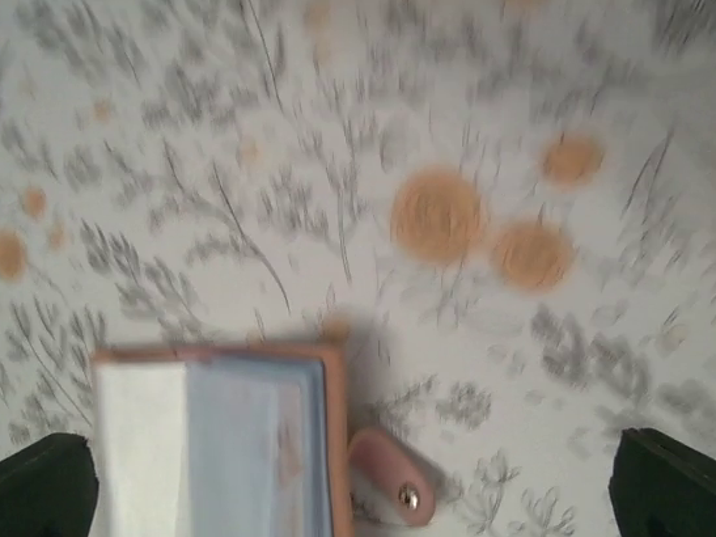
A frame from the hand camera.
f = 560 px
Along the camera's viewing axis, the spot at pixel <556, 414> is 215 mm out.
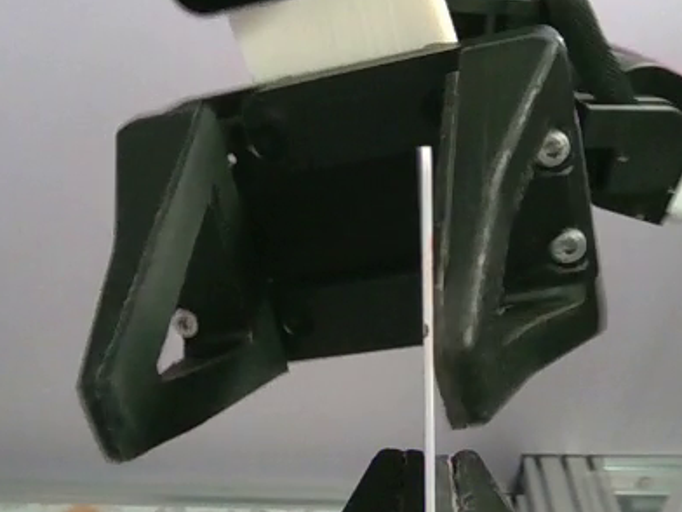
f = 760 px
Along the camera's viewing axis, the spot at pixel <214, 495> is 842 mm out.
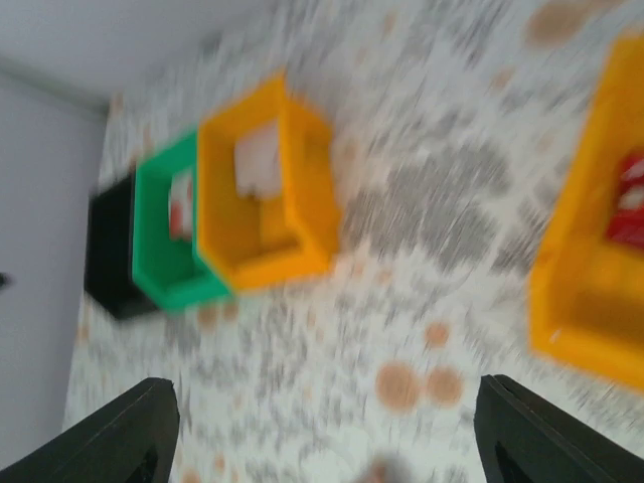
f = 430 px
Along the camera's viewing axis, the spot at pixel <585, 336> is 240 mm out.
